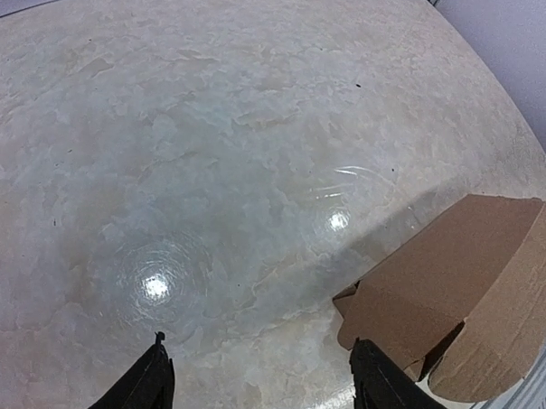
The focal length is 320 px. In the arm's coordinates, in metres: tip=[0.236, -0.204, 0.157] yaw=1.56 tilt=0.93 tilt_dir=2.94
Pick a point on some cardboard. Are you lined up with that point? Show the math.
Cardboard: pixel (452, 305)
Going straight down, the gripper lands at: (214, 349)
Error right in the image ~ 0.123 m
Error up in the image ~ 0.015 m
Image right, in the arm's axes = (cos(yaw), sin(yaw)) = (cos(1.56), sin(1.56)) = (0.011, 1.000)
Image up, in the arm's axes = (-sin(yaw), cos(yaw)) = (-1.000, 0.011)
Move = error right * image right + error up * image up = 0.123 * (0.011, 1.000) + 0.015 * (-1.000, 0.011) = (-0.014, 0.123) m
Goal = tip + move = (0.236, -0.204) + (-0.014, 0.123) = (0.222, -0.081) m
Length of the move = sqrt((-0.014)**2 + 0.123**2) = 0.124 m
Lined up (within 0.02 m)? 0.124 >= 0.02, so no
